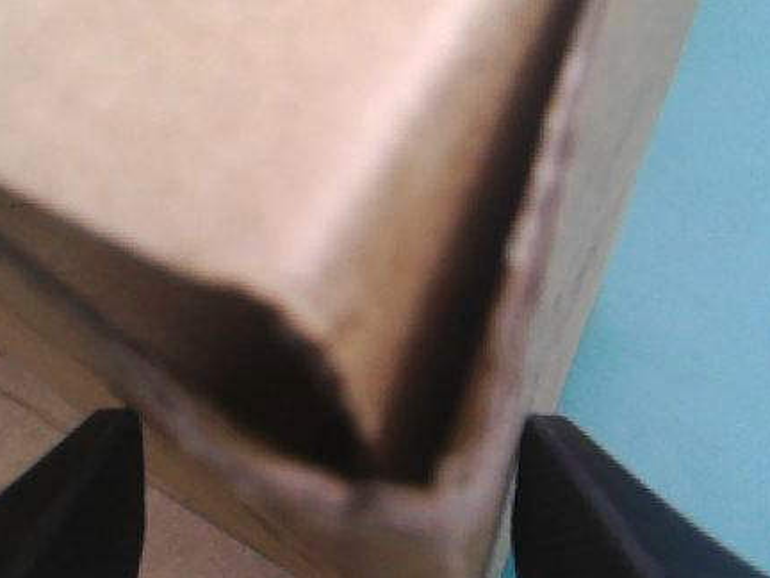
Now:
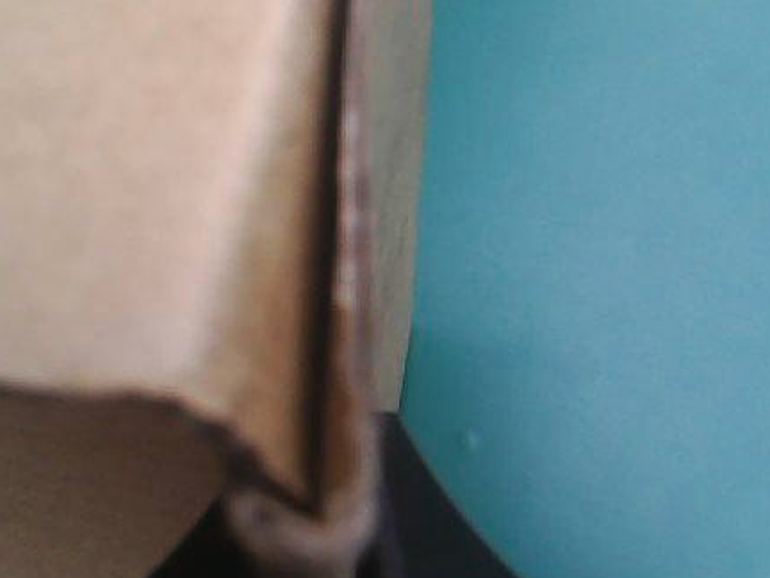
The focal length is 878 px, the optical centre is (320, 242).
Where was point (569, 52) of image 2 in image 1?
[705, 29]
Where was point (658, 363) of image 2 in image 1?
[750, 359]
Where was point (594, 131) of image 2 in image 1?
[719, 113]
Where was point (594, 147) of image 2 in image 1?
[716, 129]
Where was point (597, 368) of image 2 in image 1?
[685, 354]
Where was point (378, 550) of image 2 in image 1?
on the gripper
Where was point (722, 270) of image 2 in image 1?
out of view
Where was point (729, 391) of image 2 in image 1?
out of view
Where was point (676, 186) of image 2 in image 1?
out of view
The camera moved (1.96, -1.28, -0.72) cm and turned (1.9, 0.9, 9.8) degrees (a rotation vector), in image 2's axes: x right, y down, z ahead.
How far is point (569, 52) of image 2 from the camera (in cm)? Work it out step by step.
Match in image 1: (705, 29)
Lens distortion: small
Corrected for the turn = (705, 29) rotated by (-1.9, -0.9, -9.8) degrees = (647, 1)
Parallax in x = 647 − 569 = 78 px
Pixels from centre = 647 − 320 = 327 px
Depth = (focal length × move right − pixels from centre × move ahead) ÷ parallax = (878 × 1.96 − 327 × (-0.72)) ÷ 78 = (1720.88 − (-235.44)) ÷ 78 = 1956.32 ÷ 78 = 25.1 cm
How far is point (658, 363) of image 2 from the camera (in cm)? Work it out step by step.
Match in image 1: (750, 359)
Lens distortion: small
Corrected for the turn = (750, 359) rotated by (-1.9, -0.9, -9.8) degrees = (751, 314)
Parallax in x = 751 − 658 = 93 px
Pixels from centre = 751 − 320 = 431 px
Depth = (focal length × move right − pixels from centre × move ahead) ÷ parallax = (878 × 1.96 − 431 × (-0.72)) ÷ 93 = (1720.88 − (-310.32)) ÷ 93 = 2031.2 ÷ 93 = 21.8 cm
